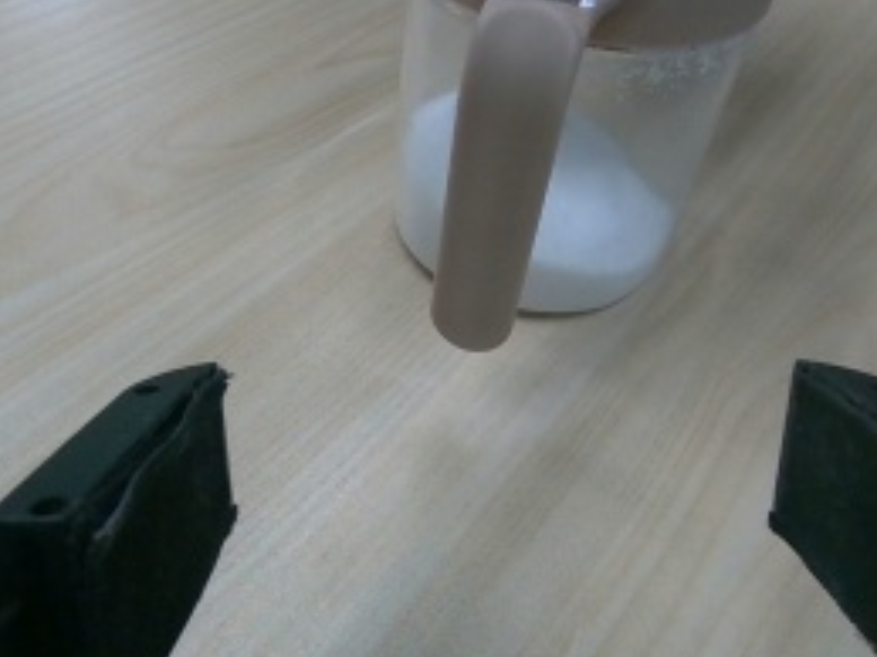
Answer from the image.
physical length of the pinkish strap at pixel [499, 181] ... 6.6 cm
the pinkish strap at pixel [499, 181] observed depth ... 12.7 cm
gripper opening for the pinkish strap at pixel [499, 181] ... 1.7 cm
